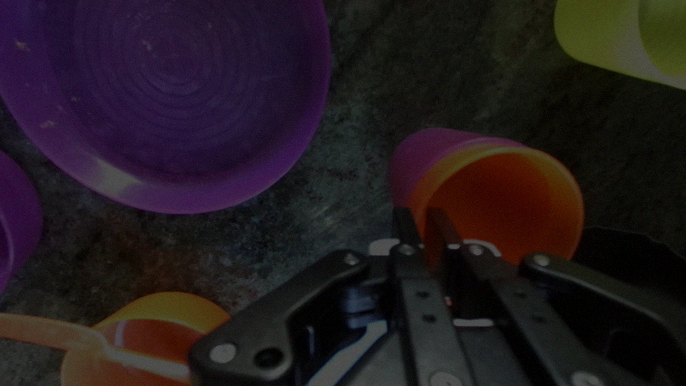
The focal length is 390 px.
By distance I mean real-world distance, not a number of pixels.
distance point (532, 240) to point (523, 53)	5 inches
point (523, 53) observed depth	10 inches
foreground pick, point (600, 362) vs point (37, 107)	point (600, 362)
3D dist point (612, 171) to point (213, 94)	11 inches
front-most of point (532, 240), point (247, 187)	point (532, 240)
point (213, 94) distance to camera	9 inches
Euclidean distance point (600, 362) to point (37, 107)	11 inches
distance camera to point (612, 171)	11 inches
